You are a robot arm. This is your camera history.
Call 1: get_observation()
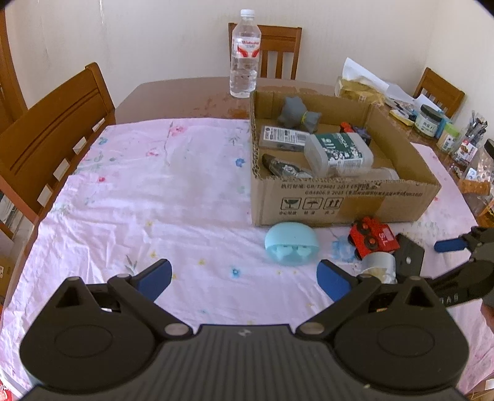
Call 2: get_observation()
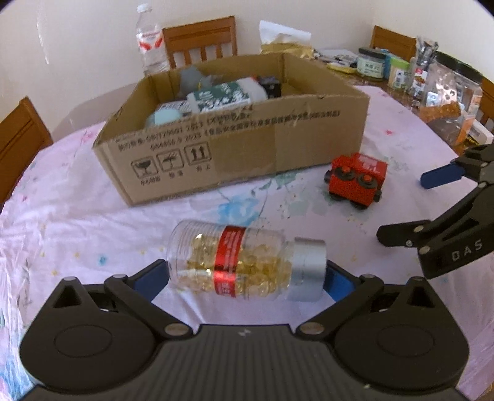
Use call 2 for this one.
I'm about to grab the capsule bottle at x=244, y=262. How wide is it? Around 0.041 metres, I'd say.
